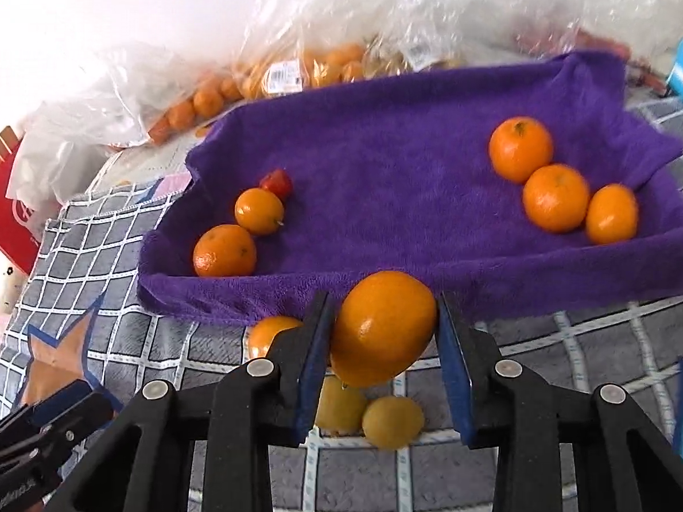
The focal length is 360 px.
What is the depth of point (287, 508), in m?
0.112
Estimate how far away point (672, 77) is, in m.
0.251
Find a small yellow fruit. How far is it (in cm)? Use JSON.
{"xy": [395, 420], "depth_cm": 12.6}
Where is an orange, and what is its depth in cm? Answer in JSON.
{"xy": [385, 322], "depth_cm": 10.2}
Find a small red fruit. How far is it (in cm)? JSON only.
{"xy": [277, 182], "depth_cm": 24.2}
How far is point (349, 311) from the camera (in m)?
0.107
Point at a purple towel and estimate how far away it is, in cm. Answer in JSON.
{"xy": [388, 166], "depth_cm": 25.9}
